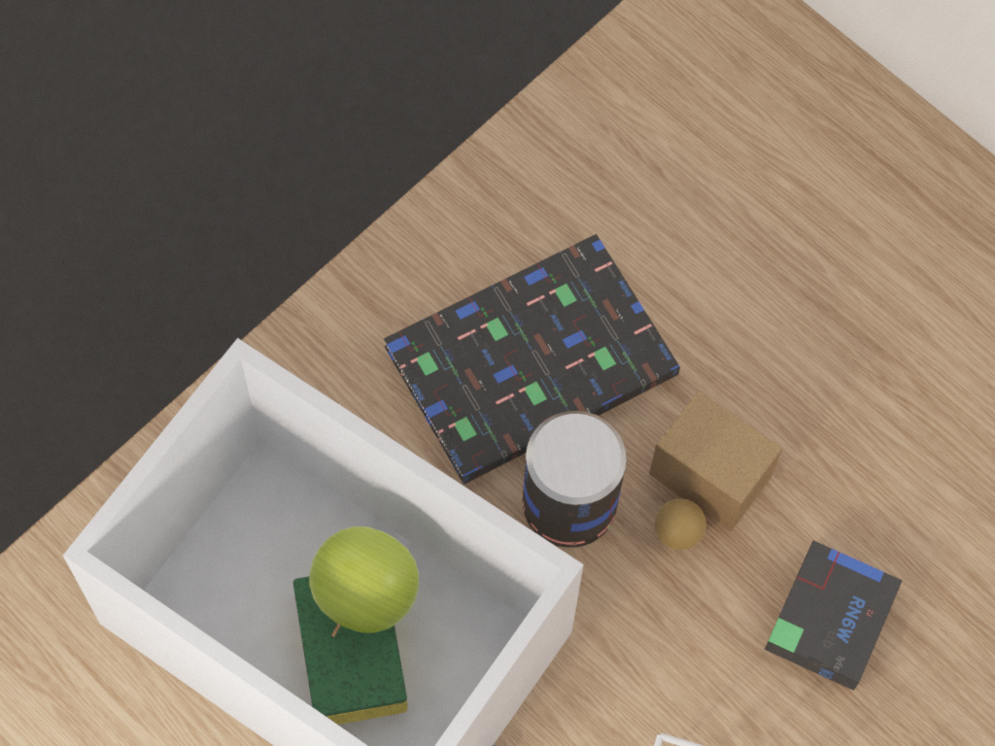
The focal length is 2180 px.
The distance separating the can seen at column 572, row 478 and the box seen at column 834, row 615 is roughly 0.23 m.
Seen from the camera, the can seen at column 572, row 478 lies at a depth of 1.60 m.
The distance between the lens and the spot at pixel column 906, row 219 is 1.81 m.
